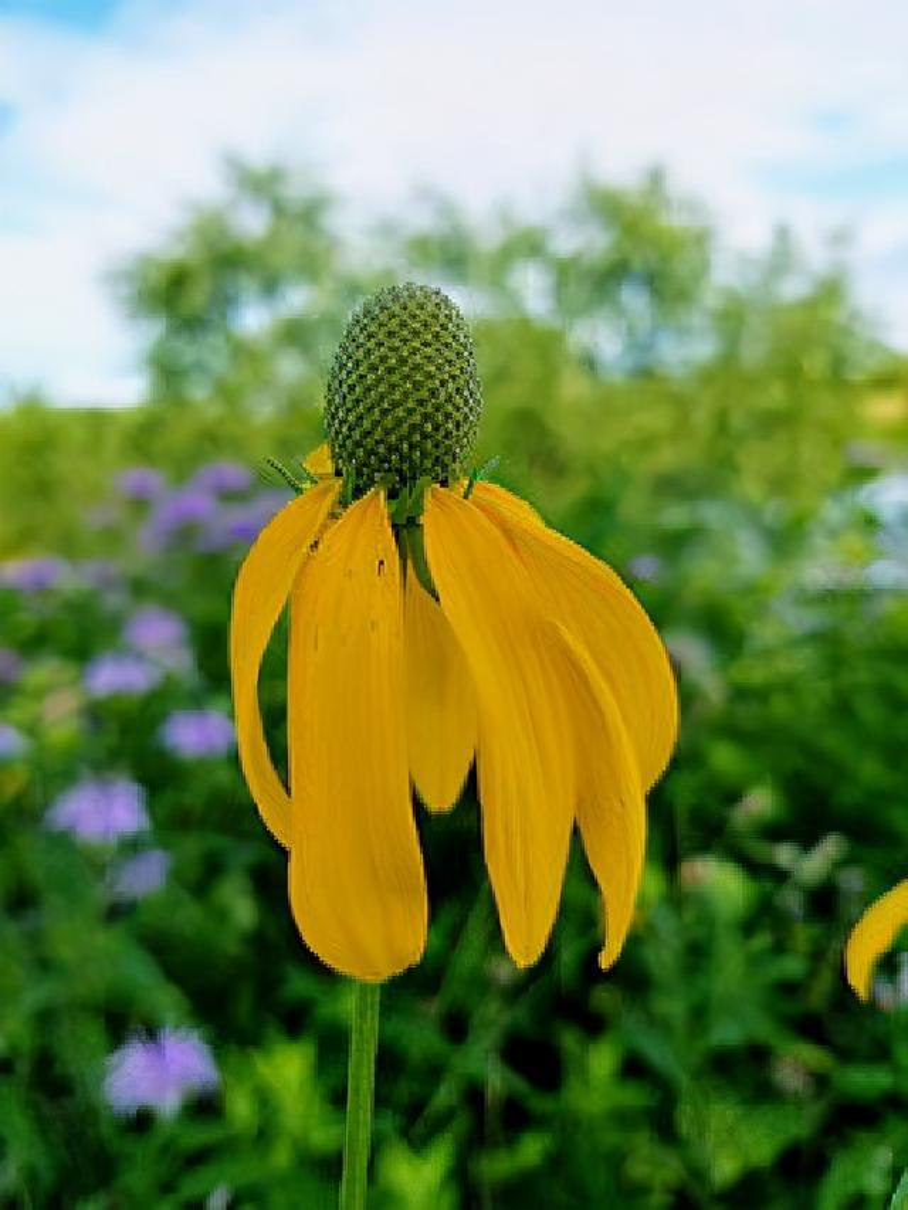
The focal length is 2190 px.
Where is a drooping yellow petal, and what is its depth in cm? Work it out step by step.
Location: (352, 756)
Opposite edges: (348, 509), (361, 978)
Size in the image = √((361 - 348)² + (978 - 509)²) = 469 px
True size ≈ 4.1 cm
Depth = focal length × true size / size in the image = 2190 × 4.1 / 469 = 19.1 cm
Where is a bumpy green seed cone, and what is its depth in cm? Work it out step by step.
Location: (402, 390)
Opposite edges: (390, 492), (416, 285)
Size in the image = √((416 - 390)² + (492 - 285)²) = 209 px
True size ≈ 2.0 cm
Depth = focal length × true size / size in the image = 2190 × 2.0 / 209 = 21.0 cm
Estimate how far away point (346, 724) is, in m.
0.192
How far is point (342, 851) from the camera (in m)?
0.190
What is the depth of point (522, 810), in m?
0.195
